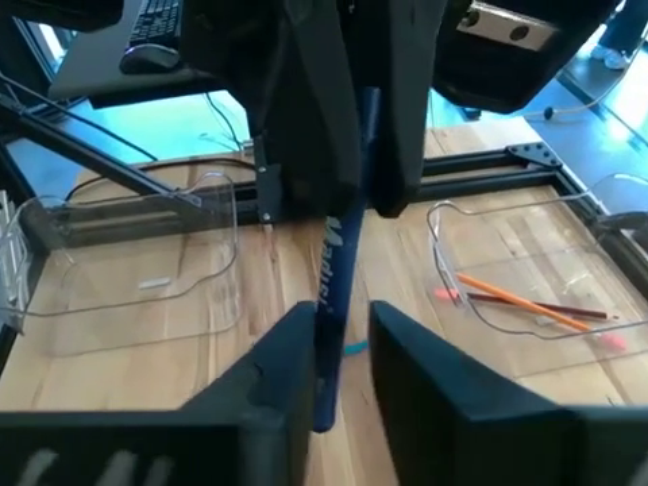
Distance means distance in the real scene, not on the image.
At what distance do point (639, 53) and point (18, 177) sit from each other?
3702 millimetres

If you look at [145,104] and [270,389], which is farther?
[145,104]

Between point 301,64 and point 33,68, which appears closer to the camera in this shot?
point 301,64

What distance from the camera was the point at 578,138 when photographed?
7.563 feet

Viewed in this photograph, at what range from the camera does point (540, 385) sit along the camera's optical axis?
0.437 meters

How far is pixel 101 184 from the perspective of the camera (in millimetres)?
671

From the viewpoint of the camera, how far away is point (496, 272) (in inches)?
21.14

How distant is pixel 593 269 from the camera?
1.760 ft

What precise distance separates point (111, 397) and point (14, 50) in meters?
2.802

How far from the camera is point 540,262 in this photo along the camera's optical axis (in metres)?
0.545

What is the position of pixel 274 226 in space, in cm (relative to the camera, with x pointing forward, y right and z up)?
(60.4, -6.9, 2.3)

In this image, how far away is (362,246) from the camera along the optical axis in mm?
573

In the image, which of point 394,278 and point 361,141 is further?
point 394,278

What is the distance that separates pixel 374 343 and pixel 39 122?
51.2 centimetres

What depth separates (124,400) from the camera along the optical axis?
43.2cm

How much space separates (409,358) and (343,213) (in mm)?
35

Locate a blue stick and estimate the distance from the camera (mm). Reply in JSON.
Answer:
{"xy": [330, 311], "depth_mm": 106}

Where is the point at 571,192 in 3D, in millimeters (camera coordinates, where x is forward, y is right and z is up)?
(629, 349, 72)
